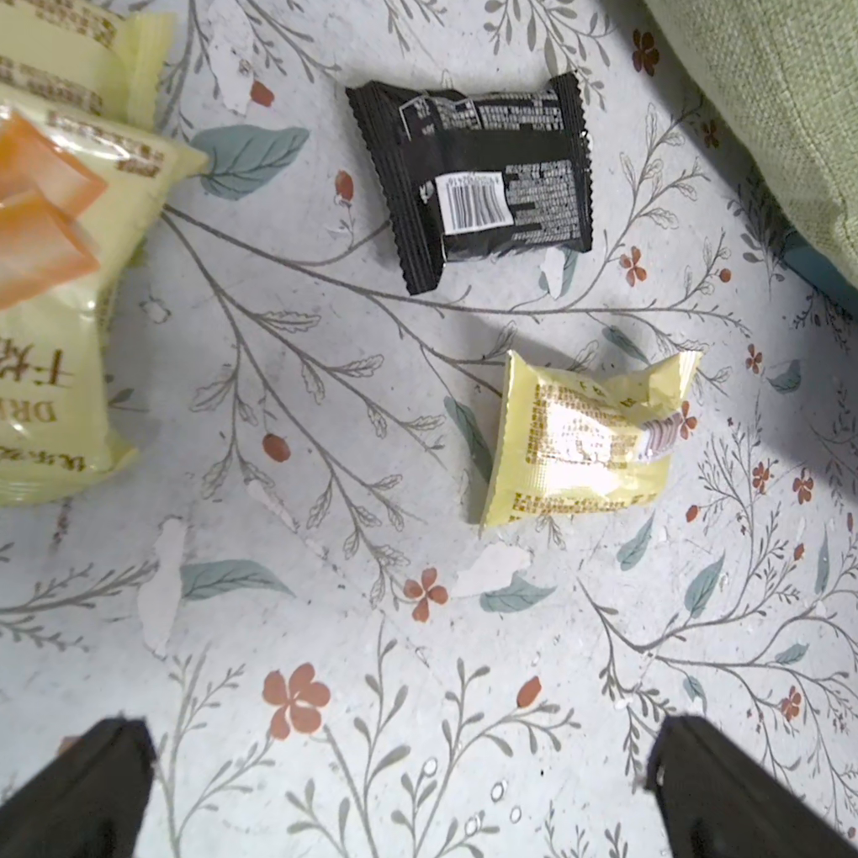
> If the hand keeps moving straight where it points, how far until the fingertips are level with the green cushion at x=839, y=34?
approx. 11.6 cm
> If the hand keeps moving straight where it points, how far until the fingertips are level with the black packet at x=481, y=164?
approx. 10.9 cm
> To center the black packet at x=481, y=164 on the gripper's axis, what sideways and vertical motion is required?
right: 1.8 cm, up: 7.8 cm
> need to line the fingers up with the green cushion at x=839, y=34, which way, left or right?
right
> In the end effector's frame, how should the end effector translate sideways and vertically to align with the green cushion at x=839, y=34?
right: 11.3 cm, up: 10.8 cm
